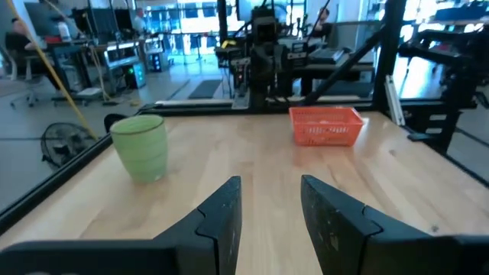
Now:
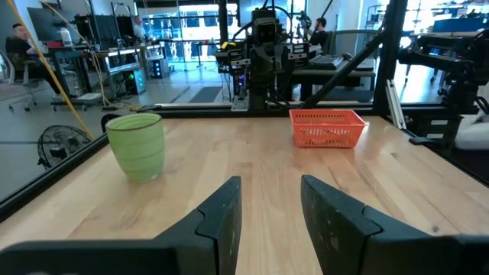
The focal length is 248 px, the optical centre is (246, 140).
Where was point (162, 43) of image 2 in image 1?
[161, 36]
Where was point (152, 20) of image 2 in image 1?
[150, 12]
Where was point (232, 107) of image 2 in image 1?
[233, 105]
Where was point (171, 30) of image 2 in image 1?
[170, 22]
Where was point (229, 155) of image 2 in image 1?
[231, 154]
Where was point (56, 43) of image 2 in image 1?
[55, 38]
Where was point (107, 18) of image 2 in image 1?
[104, 11]
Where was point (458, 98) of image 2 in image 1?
[456, 93]
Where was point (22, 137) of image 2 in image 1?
[25, 133]
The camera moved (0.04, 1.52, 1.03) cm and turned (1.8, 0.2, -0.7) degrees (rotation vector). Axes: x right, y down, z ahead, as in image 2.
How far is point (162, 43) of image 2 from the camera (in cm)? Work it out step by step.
Match in image 1: (161, 36)
Lens distortion: small
Corrected for the turn = (161, 36) rotated by (-1.8, -0.2, 0.7) degrees = (162, 44)
Disparity in y = 44 - 43 = 1 px, too small to triangulate
Depth by eye ~ 438.5 cm
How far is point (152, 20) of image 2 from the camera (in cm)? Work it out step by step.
Match in image 1: (150, 12)
Lens distortion: small
Corrected for the turn = (150, 12) rotated by (-1.8, -0.2, 0.7) degrees = (152, 20)
Disparity in x = 152 - 152 = 0 px, too small to triangulate
Depth by eye ~ 424.7 cm
